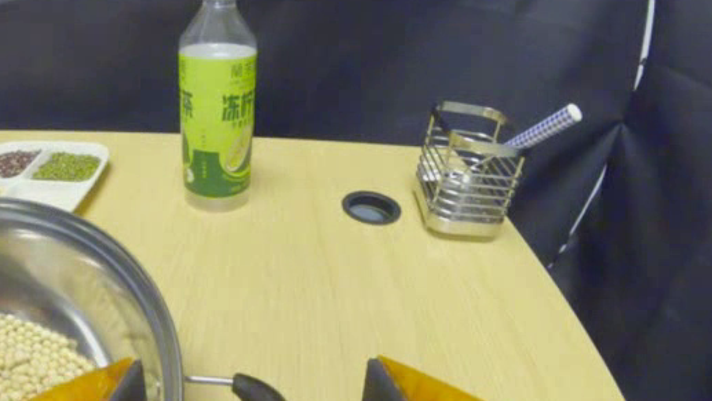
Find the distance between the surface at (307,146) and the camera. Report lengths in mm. ~524 millimetres.
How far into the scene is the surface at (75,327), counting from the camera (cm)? ~20.2 centimetres.
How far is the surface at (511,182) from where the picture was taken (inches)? ~14.6 inches.
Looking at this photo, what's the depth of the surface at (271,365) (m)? ~0.242 metres.
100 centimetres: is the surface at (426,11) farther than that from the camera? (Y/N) N.
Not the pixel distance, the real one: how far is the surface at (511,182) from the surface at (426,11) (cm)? ~36.5 centimetres.
